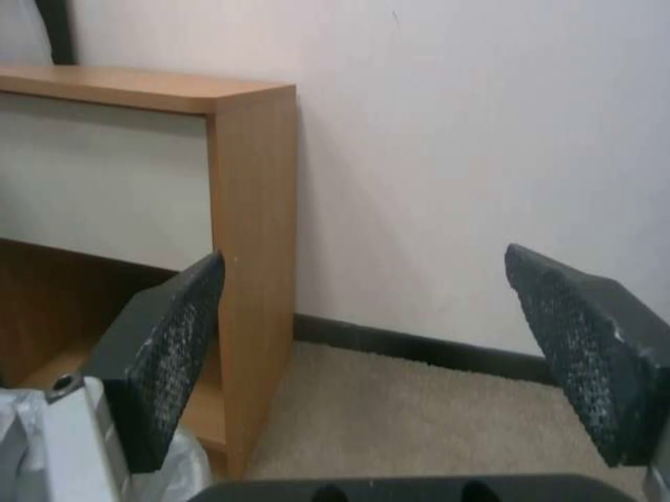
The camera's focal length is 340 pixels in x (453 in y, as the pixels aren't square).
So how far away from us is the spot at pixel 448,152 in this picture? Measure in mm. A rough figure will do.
approx. 656 millimetres
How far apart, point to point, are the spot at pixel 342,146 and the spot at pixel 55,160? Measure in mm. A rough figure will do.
approx. 455 millimetres
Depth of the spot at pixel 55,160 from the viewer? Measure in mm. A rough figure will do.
approx. 419 millimetres
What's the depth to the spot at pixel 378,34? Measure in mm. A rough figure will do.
approx. 616 millimetres
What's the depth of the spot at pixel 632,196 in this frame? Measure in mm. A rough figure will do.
approx. 633 millimetres
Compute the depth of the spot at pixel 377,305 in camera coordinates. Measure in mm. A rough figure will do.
approx. 775 millimetres
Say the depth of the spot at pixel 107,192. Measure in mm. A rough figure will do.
approx. 419 millimetres
